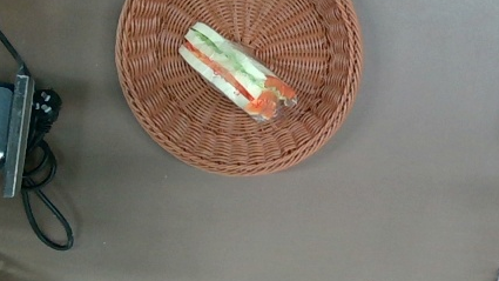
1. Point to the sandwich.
[236, 71]
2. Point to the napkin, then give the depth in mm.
This photo doesn't show any napkin.
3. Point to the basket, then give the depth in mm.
[159, 26], 570 millimetres
